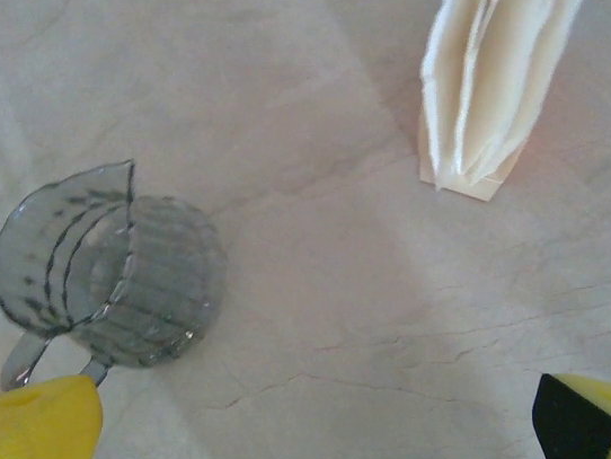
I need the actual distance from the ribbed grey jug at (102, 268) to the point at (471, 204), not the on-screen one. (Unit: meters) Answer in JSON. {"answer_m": 0.252}
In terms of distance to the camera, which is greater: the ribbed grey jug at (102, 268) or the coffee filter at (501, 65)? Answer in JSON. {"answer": "ribbed grey jug"}
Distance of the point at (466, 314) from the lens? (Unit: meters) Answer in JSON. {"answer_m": 0.259}
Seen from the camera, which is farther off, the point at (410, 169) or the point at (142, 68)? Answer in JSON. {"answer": "point at (142, 68)"}
